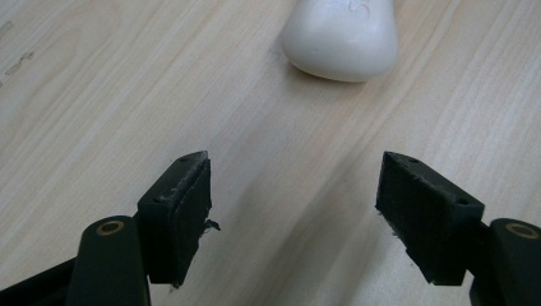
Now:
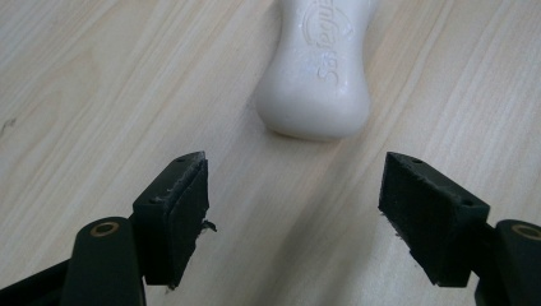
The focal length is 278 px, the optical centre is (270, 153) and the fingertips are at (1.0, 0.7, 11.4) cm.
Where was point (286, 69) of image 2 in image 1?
[316, 1]
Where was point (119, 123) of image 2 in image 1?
[138, 61]
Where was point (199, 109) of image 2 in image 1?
[221, 50]
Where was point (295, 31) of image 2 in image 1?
out of view
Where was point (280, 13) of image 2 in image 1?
out of view
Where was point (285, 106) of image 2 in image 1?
[313, 38]
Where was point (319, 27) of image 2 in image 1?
out of view
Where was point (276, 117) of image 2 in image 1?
[303, 50]
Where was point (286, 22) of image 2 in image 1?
out of view
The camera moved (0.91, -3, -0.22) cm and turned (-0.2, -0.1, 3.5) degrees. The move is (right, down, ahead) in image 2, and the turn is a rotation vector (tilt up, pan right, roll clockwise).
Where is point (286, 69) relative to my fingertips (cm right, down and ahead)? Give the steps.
Match in image 1: (316, 1)
Lens distortion: small
Without the rotation = (316, 1) rotated by (0.2, 0.1, -3.5) degrees = (307, -3)
Disparity in y = -3 - 69 = -72 px
Pixels from centre = -3 - 153 = -156 px
Depth = (focal length * move down - pixels from centre * move ahead) / disparity = (278 * (-3) - (-156) * (-0.22)) / (-72) = (-834 - 34.32) / (-72) = -868.32 / (-72) = 12.1 cm
Right of the camera = (x - centre x) * depth / focal length = (286 - 270) * 12.1 / 278 = 0.7 cm
Down from the camera = (y - centre y) * depth / focal length = (69 - 153) * 12.1 / 278 = -3.7 cm
From the fingertips = (right, down, depth) - fingertips = (0.7, -3.7, 12.1) - (1.0, 0.7, 11.4) = (-0.3, -4.4, 0.7) cm
Between the fingers? no
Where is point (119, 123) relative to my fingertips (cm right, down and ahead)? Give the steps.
Match in image 1: (138, 61)
Lens distortion: small
Without the rotation = (138, 61) rotated by (0.2, 0.1, -3.5) degrees = (133, 68)
Disparity in y = 68 - 123 = -55 px
Pixels from centre = 68 - 153 = -85 px
Depth = (focal length * move down - pixels from centre * move ahead) / disparity = (278 * (-3) - (-85) * (-0.22)) / (-55) = (-834 - 18.7) / (-55) = -852.7 / (-55) = 15.5 cm
Right of the camera = (x - centre x) * depth / focal length = (119 - 270) * 15.5 / 278 = -8.4 cm
Down from the camera = (y - centre y) * depth / focal length = (123 - 153) * 15.5 / 278 = -1.7 cm
From the fingertips = (right, down, depth) - fingertips = (-8.4, -1.7, 15.5) - (1.0, 0.7, 11.4) = (-9.4, -2.4, 4.1) cm
Between the fingers? no
